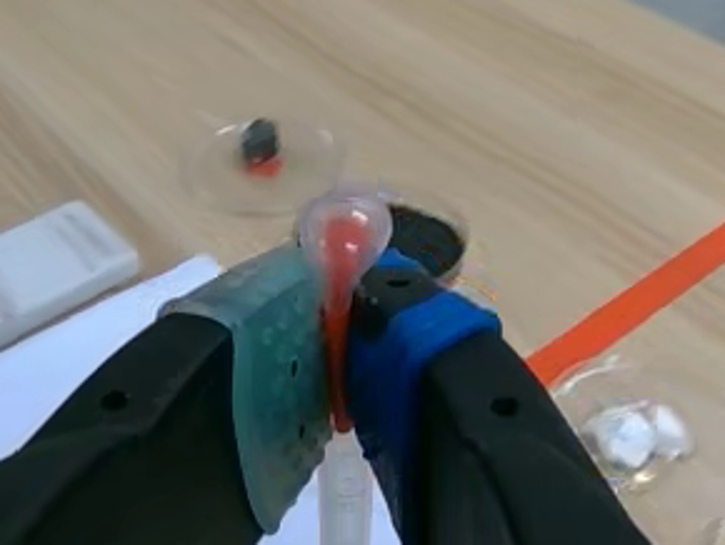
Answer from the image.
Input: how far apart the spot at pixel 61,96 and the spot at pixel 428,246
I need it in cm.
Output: 27.2 cm
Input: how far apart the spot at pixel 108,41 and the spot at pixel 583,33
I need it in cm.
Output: 32.9 cm
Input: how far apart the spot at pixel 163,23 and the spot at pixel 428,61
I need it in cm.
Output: 19.3 cm
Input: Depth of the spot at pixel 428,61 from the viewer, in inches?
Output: Estimated at 25.8 in.
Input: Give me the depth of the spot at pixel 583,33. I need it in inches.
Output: The camera is 26.7 in from the spot at pixel 583,33.
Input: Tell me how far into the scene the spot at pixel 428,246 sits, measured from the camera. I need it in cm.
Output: 51.0 cm from the camera.
